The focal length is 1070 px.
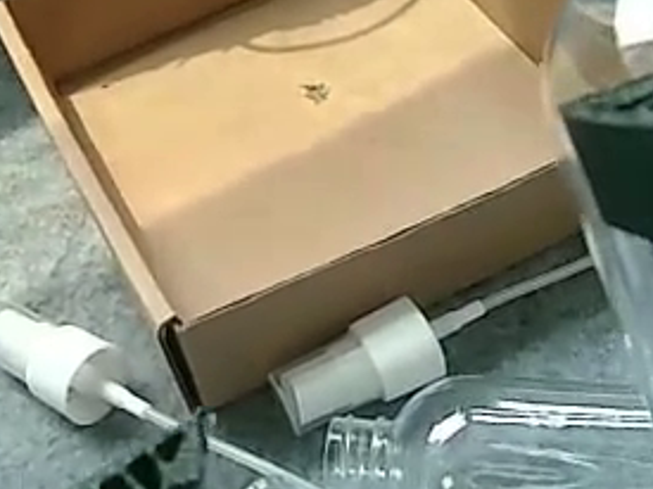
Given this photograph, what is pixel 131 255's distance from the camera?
265 millimetres

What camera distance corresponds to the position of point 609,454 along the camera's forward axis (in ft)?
0.867

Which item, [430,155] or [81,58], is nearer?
[430,155]

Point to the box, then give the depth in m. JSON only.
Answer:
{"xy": [295, 126], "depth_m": 0.343}

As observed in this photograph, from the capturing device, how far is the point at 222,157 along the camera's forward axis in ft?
1.111

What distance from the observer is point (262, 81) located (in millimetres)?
358

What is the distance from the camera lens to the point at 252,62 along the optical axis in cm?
36.5

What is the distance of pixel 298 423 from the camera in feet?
0.875

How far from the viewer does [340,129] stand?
34.1 cm

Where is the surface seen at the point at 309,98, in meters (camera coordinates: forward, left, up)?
(0.351, 0.006, 0.047)

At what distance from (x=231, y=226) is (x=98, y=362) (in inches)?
2.64

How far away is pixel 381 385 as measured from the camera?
10.62 inches

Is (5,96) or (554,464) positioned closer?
(554,464)

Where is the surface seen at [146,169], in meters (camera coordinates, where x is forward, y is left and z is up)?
(0.339, 0.057, 0.024)

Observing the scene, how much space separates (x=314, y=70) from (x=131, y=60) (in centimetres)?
6.5

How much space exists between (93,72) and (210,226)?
0.086 meters

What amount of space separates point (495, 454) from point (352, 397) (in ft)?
0.123
